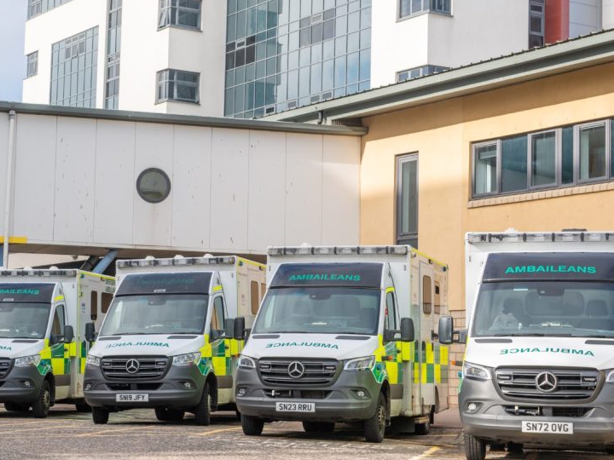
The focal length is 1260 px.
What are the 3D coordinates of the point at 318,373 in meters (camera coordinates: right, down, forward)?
(0.15, 1.84, 16.13)

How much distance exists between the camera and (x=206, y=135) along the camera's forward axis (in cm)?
2896

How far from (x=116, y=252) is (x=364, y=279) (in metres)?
12.4

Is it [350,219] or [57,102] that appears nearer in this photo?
[350,219]

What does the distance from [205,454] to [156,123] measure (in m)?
15.8

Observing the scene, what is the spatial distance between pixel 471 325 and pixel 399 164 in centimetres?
1458

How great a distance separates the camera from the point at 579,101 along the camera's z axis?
80.2 feet

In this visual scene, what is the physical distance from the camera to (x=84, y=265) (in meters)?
29.2

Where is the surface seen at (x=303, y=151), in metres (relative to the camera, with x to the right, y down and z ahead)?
(-0.09, -1.84, 29.45)

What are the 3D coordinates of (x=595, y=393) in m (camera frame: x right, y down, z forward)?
(3.04, 1.72, 13.37)

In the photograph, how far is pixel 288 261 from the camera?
1783 centimetres

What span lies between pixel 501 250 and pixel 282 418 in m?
3.55

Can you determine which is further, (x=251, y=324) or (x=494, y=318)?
(x=251, y=324)

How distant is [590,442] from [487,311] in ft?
6.80

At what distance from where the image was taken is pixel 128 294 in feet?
66.3

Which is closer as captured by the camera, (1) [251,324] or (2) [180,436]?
(2) [180,436]

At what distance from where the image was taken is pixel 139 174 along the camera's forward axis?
28273mm

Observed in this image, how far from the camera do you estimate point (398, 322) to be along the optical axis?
56.8 ft

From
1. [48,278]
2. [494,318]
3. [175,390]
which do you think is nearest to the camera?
[494,318]

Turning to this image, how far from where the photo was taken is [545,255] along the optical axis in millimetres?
14985

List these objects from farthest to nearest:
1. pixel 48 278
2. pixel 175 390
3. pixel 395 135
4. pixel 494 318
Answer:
pixel 395 135, pixel 48 278, pixel 175 390, pixel 494 318

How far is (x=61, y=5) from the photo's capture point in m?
63.1

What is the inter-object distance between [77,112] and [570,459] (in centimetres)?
1627
